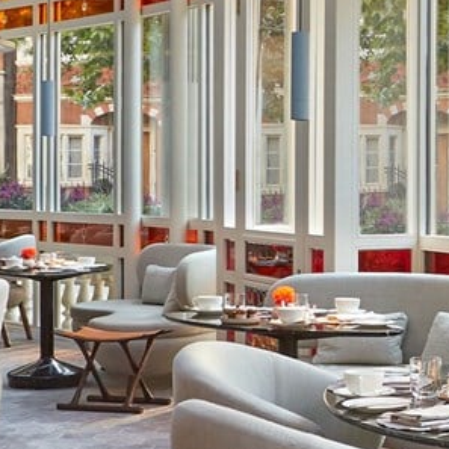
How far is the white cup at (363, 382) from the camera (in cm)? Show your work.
Endpoints: (343, 380), (383, 380)
Actual size: about 12.0 cm
Apparent size = 383 - 343 = 40 px
Focal length: about 1280 px
Distance from the camera = focal length * actual size / apparent size = 1280 * 12.0 / 40 = 384.0 cm
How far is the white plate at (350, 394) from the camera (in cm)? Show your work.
Endpoints: (332, 391), (392, 391)
Actual size: about 18.1 cm
Apparent size = 392 - 332 = 60 px
Distance from the camera = focal length * actual size / apparent size = 1280 * 18.1 / 60 = 386.1 cm
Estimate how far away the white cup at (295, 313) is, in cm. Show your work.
Endpoints: (277, 316), (310, 312)
Actual size: about 15.2 cm
Apparent size = sqrt((310 - 277)^2 + (316 - 312)^2) = 33 px
Distance from the camera = focal length * actual size / apparent size = 1280 * 15.2 / 33 = 589.6 cm
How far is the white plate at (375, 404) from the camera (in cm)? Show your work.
Endpoints: (341, 407), (410, 403)
Actual size: about 19.9 cm
Apparent size = sqrt((410 - 341)^2 + (407 - 403)^2) = 69 px
Distance from the camera = focal length * actual size / apparent size = 1280 * 19.9 / 69 = 369.2 cm
